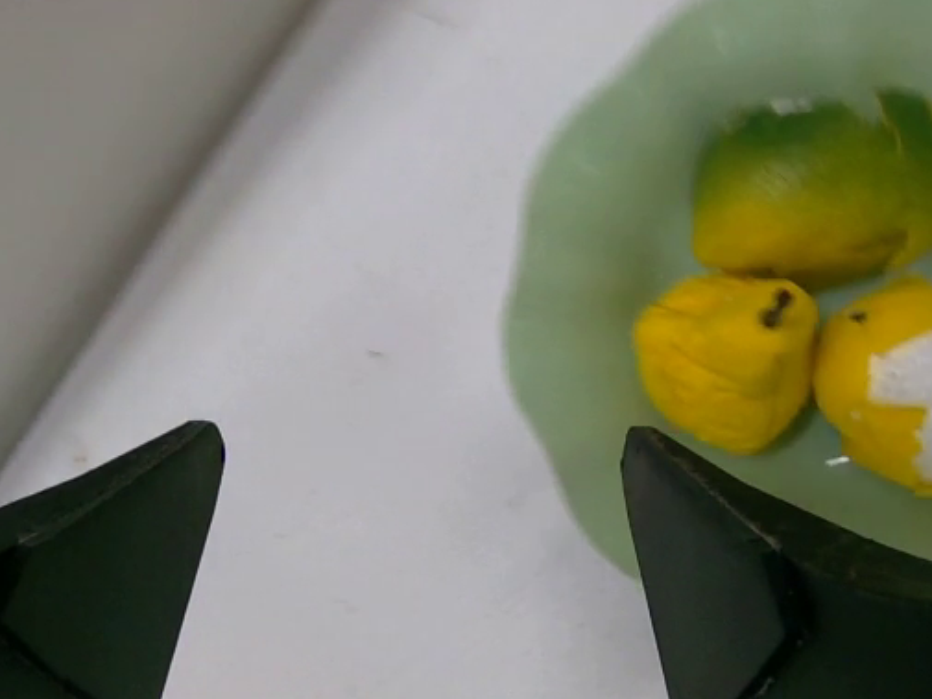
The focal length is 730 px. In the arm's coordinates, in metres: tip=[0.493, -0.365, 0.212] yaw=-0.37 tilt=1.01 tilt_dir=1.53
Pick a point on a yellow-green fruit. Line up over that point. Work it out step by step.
Yellow-green fruit: pixel (816, 194)
Going straight down, the gripper lands at: (605, 417)
Offset right in the picture ≈ 0.074 m
Offset up in the picture ≈ 0.071 m
Picture right, in the arm's axes = (cos(yaw), sin(yaw)) = (cos(-0.37), sin(-0.37)) = (0.932, -0.362)
Picture up, in the arm's axes = (-sin(yaw), cos(yaw)) = (0.362, 0.932)
Move = offset right × picture right + offset up × picture up = 0.074 × (0.932, -0.362) + 0.071 × (0.362, 0.932) = (0.095, 0.039) m
Target = tip + move = (0.493, -0.365) + (0.095, 0.039) = (0.588, -0.326) m
Length of the move = √(0.095² + 0.039²) = 0.103 m
Lined up before the move (within 0.02 m)? 0.103 ≥ 0.02, so no
